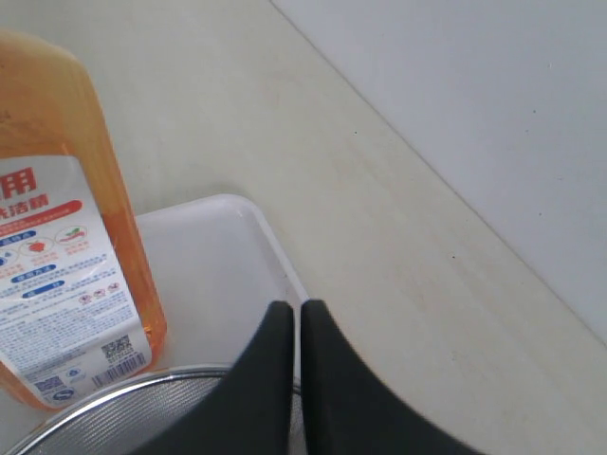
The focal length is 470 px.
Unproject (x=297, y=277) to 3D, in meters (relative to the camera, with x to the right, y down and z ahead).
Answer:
(-0.003, 0.052, 0.355)

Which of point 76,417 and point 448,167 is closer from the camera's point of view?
point 76,417

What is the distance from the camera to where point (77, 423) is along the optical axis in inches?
8.00

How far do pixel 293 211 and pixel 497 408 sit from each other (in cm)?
21.1

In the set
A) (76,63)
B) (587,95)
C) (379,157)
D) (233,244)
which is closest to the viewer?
(76,63)

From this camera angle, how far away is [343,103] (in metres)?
0.52

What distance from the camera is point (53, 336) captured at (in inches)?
8.68

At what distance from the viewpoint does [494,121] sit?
381 millimetres

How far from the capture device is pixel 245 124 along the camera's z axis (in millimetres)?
483

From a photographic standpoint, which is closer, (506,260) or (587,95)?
(587,95)

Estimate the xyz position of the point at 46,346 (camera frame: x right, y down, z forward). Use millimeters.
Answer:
(-120, 65, 223)

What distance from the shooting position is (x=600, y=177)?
0.32 metres

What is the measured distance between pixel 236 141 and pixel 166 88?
11.4cm

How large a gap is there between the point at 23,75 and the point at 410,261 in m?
0.30

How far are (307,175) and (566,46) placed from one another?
0.23 m

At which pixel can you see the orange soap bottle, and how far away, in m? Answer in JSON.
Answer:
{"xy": [58, 227], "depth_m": 0.178}

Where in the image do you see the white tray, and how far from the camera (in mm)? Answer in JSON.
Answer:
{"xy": [223, 257], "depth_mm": 367}

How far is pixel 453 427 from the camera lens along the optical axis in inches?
11.79

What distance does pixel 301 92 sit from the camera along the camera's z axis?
1.740ft
